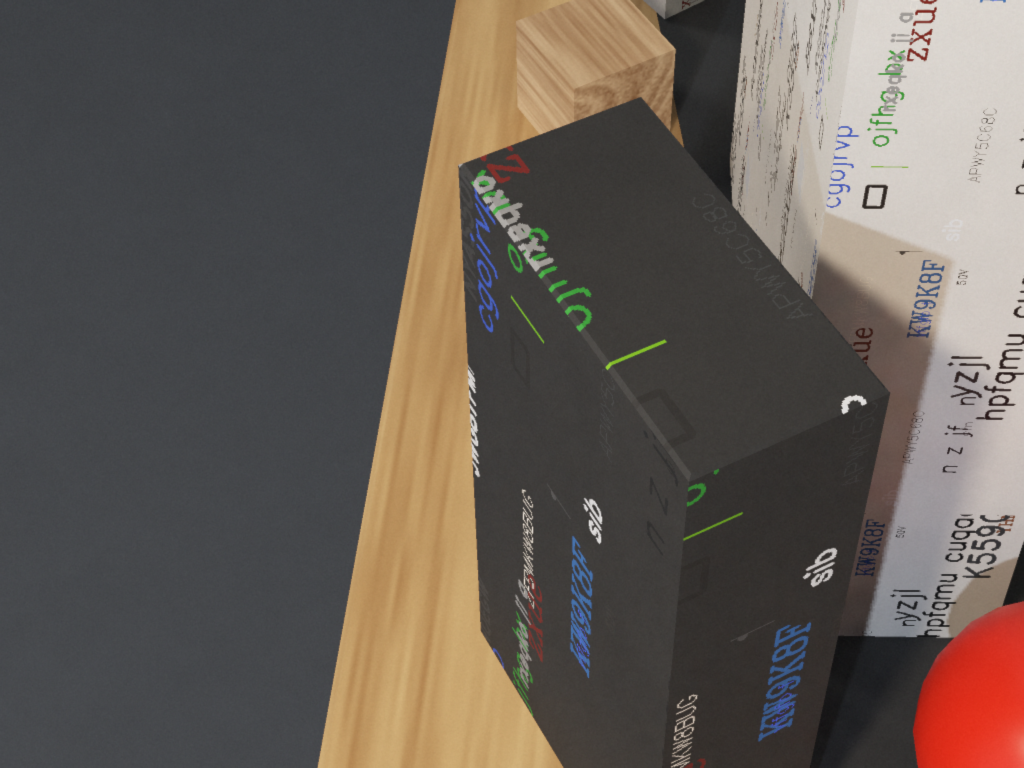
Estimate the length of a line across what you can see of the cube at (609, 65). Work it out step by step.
Actual span ≈ 4.7 cm
Edges: (517, 67), (673, 65)
Span in pixels = √((673 − 517)² + (67 − 65)²) = 156 px
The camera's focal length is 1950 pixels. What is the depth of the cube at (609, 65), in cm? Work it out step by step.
Depth = focal length × actual span / span in pixels = 1950 × 4.7 / 156 = 58.8 cm
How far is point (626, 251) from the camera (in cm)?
33.6
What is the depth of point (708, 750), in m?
0.382
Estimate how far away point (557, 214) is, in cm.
34.2
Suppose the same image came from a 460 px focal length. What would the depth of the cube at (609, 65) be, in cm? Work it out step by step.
Depth = focal length × actual span / span in pixels = 460 × 4.7 / 156 = 13.9 cm
